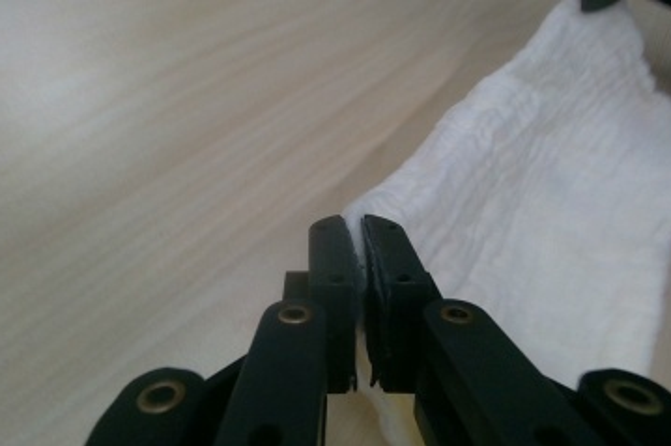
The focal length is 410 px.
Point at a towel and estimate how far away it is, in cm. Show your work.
Position in the image: (541, 195)
Edges: (465, 99), (661, 300)
Span in the image = sqrt((661 - 465)**2 + (300 - 99)**2) = 281 px
Physical span ~ 13.2 cm
Depth = focal length * physical span / span in the image = 410 * 13.2 / 281 = 19.3 cm
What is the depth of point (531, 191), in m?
0.207
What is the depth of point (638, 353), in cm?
16.9
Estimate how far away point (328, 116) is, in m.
0.218
